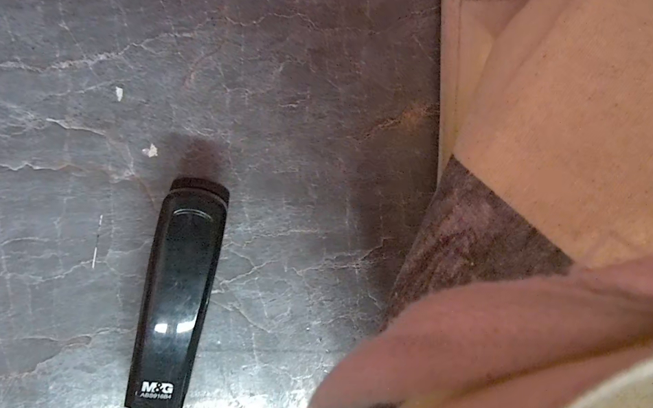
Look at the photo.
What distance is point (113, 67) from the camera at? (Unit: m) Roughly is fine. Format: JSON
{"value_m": 0.25}

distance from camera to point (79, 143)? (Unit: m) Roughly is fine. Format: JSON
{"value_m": 0.25}

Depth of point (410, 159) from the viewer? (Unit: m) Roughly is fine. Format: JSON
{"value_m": 0.28}

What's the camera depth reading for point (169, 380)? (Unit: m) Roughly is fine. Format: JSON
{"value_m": 0.23}

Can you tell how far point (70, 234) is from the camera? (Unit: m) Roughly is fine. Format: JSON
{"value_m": 0.25}

